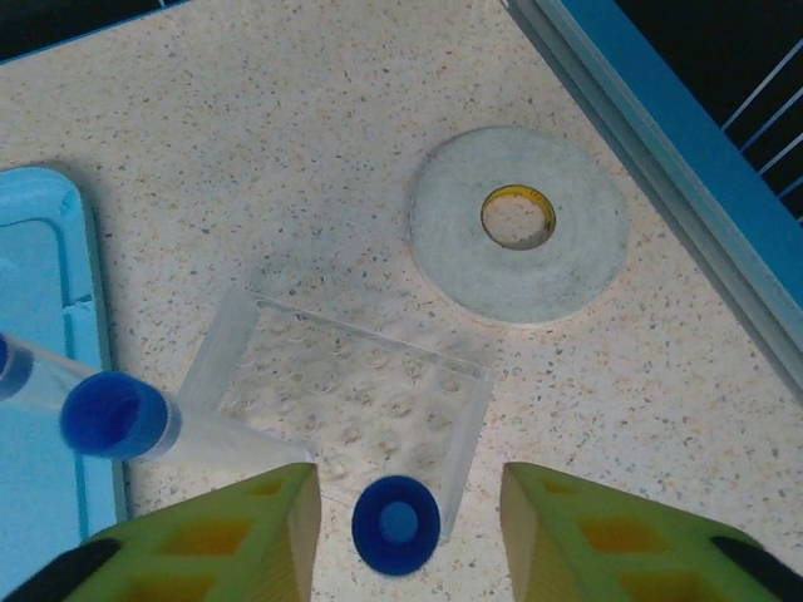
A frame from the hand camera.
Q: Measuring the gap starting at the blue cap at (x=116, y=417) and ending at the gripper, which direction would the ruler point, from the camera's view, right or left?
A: right
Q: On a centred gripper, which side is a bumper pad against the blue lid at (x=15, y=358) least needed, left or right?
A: right
